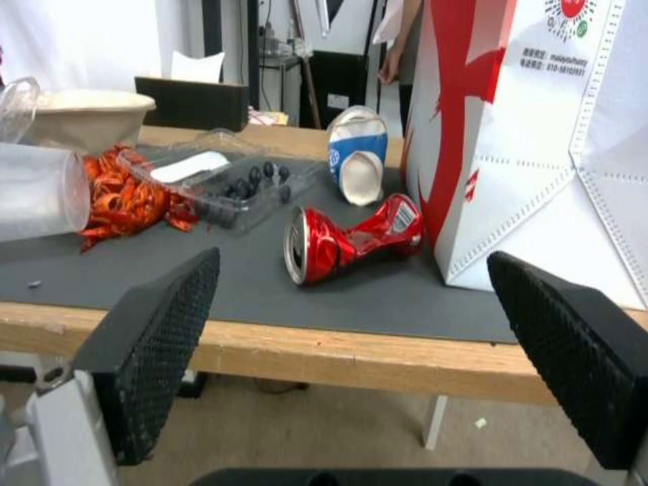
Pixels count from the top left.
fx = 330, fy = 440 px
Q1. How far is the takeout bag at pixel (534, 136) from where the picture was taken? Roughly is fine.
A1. It's roughly 26 centimetres from the lens.

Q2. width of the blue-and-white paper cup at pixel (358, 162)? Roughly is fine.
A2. 9 centimetres, roughly.

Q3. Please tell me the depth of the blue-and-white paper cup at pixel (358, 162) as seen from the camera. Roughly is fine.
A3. It's 45 centimetres away.

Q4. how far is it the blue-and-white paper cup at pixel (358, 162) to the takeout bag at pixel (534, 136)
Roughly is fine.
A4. 23 centimetres

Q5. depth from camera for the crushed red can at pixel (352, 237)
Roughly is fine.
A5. I'd say 32 centimetres.

